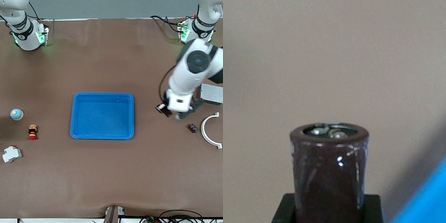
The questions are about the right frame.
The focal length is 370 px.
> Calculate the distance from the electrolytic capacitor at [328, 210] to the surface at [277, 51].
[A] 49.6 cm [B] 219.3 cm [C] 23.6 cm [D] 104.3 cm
[C] 23.6 cm
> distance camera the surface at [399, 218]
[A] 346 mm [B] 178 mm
[A] 346 mm
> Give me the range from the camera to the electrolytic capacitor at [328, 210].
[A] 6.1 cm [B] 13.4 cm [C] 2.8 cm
[B] 13.4 cm
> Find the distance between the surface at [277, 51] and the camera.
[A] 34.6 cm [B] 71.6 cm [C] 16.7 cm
[A] 34.6 cm
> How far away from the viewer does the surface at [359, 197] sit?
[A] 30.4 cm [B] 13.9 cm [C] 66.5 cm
[B] 13.9 cm
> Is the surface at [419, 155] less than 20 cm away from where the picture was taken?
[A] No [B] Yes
[A] No
